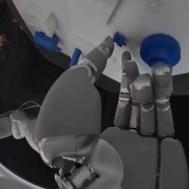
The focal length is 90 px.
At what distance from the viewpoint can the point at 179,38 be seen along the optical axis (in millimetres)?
61

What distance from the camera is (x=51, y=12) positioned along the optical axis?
120mm

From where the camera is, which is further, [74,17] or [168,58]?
[74,17]

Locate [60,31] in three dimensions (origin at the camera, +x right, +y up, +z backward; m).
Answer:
(-0.082, 0.111, -0.171)

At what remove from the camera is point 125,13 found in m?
0.076

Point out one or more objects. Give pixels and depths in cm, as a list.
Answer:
- small blue peg (120, 39): 10.6 cm
- round ribbed blue knob (159, 48): 8.0 cm

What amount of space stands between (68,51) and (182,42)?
0.921 ft

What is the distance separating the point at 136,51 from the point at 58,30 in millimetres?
173

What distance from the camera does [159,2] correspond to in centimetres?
4.6

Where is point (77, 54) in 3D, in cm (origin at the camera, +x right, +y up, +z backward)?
(-4.0, 6.9, -18.3)

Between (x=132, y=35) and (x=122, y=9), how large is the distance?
37 millimetres

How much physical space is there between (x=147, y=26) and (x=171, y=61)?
0.183 feet

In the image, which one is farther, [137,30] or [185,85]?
[185,85]

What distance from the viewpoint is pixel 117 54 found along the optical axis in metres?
0.162

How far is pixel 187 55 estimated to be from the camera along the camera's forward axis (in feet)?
0.233

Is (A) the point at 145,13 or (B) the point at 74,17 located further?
(B) the point at 74,17

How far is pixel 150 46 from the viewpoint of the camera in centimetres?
8.8

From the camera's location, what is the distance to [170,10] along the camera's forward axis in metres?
0.045
